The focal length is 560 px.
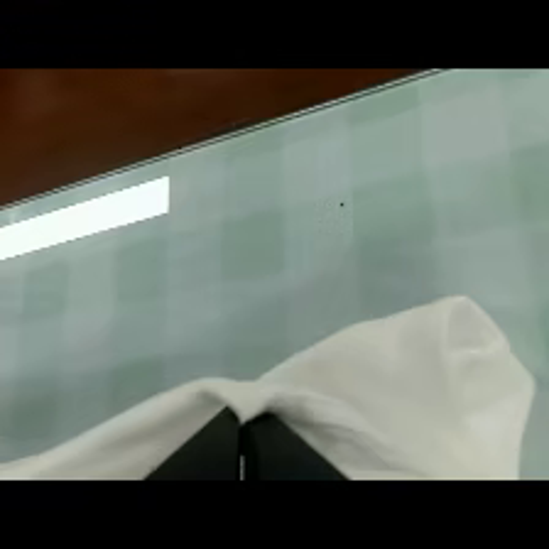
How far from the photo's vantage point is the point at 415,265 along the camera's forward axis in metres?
0.280

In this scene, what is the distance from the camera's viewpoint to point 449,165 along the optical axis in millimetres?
288

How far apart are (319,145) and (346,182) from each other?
0.032 m

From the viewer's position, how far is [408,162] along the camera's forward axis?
300 mm

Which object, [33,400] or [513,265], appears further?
[33,400]

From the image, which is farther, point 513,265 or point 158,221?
point 158,221

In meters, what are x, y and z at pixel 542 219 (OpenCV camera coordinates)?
(0.140, -0.040, 0.259)

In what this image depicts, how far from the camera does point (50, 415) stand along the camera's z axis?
0.353 metres

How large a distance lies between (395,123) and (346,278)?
0.092m

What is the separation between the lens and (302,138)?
0.334m

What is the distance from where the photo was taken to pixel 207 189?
356 mm

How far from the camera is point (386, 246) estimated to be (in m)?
0.291

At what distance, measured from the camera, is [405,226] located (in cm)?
29.0

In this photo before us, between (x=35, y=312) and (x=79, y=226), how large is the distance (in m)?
0.068

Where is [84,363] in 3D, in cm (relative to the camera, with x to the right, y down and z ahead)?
(-9.7, 3.7, 35.4)

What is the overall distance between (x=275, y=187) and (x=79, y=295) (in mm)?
147

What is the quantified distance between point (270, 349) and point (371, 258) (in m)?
0.071

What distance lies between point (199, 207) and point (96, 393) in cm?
13.2

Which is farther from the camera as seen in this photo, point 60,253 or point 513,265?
point 60,253

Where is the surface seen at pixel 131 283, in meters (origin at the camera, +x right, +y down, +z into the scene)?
(-0.069, -0.014, 0.359)

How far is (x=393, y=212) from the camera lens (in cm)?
29.5
